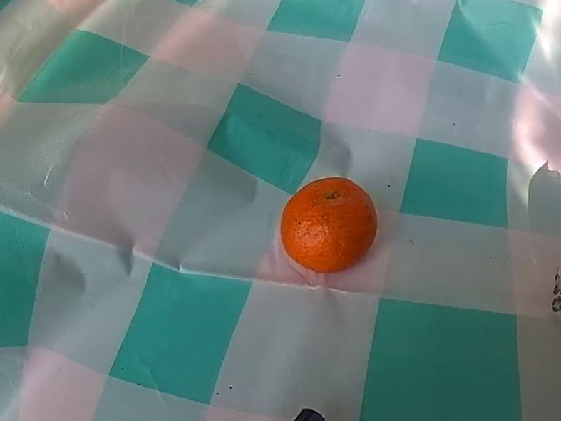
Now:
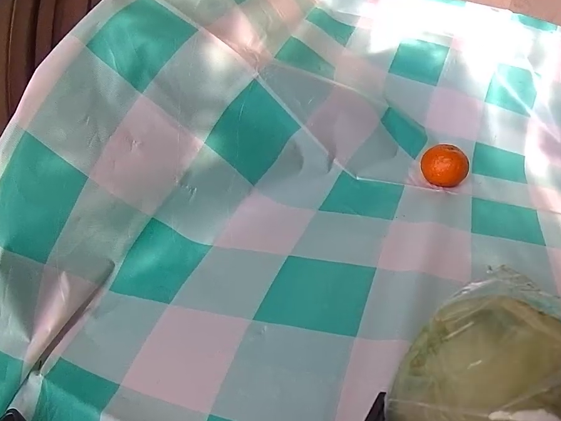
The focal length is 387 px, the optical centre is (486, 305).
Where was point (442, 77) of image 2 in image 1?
[361, 25]
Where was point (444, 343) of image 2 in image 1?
moved
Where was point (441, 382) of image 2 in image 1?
moved
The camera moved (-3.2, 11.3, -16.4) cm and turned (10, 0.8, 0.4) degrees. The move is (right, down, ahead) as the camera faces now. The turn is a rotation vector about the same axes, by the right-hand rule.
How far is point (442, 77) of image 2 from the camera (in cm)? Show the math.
In image 1: (361, 25)
Lens distortion: too large to triangulate
Depth by eye ≈ 37.4 cm
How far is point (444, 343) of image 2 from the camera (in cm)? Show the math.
In image 1: it moved, so can't triangulate
Depth by eye ≈ 10.0 cm
